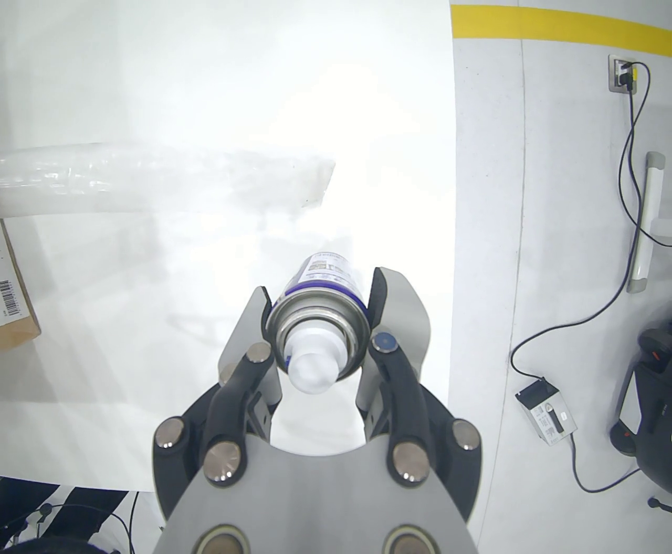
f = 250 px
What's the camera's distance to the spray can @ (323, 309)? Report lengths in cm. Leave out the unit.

9.4

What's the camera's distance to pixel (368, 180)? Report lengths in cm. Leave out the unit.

20.3

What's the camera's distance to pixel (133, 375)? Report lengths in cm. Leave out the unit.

24.7

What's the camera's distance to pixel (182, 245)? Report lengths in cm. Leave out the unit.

21.6

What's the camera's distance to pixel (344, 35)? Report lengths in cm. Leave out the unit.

17.8

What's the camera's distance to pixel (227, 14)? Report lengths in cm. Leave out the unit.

17.3

